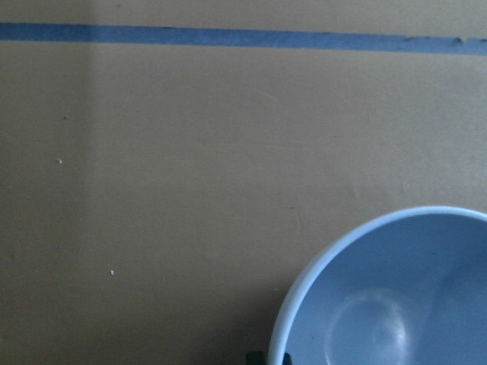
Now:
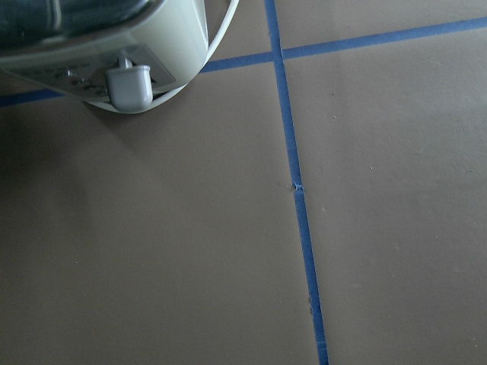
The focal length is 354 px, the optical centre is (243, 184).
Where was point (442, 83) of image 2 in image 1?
[275, 133]
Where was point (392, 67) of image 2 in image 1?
[185, 88]
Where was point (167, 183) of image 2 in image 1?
out of view
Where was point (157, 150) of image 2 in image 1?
out of view
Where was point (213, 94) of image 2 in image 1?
out of view
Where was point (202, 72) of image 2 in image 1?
out of view
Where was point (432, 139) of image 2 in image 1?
[242, 235]
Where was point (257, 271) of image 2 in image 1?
out of view
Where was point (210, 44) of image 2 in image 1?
out of view
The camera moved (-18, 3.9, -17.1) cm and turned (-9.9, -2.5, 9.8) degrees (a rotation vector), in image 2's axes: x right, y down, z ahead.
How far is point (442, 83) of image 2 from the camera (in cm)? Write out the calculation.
Same point in image 1: (275, 133)
Lens distortion: small
Without the rotation = (275, 133) rotated by (9.9, 2.5, -9.8) degrees = (277, 62)
Parallax in x = 277 − 442 = -165 px
Pixels from centre = 277 − 243 = 34 px
Depth = (focal length × move right − pixels from centre × move ahead) ÷ parallax = (354 × (-18) − 34 × (-17.1)) ÷ (-165) = (-6372 − (-581.4)) ÷ (-165) = -5790.6 ÷ (-165) = 35.1 cm
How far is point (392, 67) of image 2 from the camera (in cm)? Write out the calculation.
Same point in image 1: (185, 88)
Lens distortion: small
Without the rotation = (185, 88) rotated by (9.9, 2.5, -9.8) degrees = (176, 31)
Parallax in x = 176 − 392 = -216 px
Pixels from centre = 176 − 243 = -67 px
Depth = (focal length × move right − pixels from centre × move ahead) ÷ parallax = (354 × (-18) − (-67) × (-17.1)) ÷ (-216) = (-6372 − 1145.7) ÷ (-216) = -7517.7 ÷ (-216) = 34.8 cm
